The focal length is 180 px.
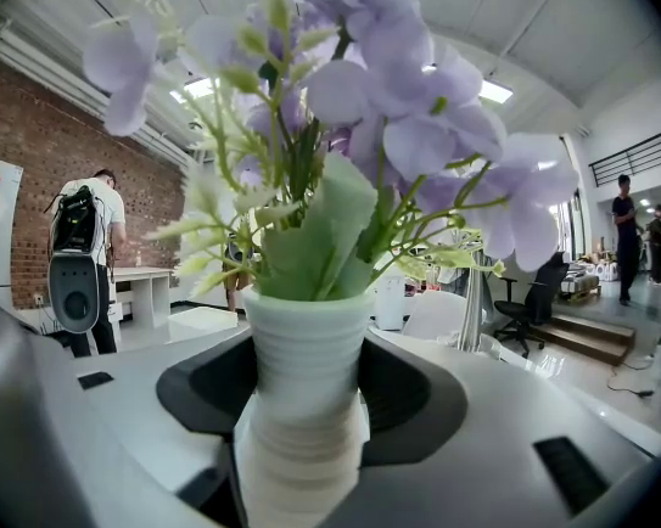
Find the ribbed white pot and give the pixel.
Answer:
(300,363)

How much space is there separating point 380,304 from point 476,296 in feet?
6.941

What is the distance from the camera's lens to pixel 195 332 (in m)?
0.306

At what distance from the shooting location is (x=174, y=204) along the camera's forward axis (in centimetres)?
241.7

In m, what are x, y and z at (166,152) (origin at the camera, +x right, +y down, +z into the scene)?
(-2.479, -1.642, 1.848)

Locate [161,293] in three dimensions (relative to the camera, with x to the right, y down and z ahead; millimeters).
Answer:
(-2194, 453, 1856)

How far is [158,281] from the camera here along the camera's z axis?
182.8 cm

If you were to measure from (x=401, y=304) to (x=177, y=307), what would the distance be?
138.11 inches

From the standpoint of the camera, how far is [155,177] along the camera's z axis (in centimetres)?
189.6

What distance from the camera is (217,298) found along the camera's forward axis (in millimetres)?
2680

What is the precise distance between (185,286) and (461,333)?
11.977 ft

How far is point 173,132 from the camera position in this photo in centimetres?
180.9

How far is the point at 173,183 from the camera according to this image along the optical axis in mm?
2294

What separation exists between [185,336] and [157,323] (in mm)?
2465

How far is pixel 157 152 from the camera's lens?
179.9cm
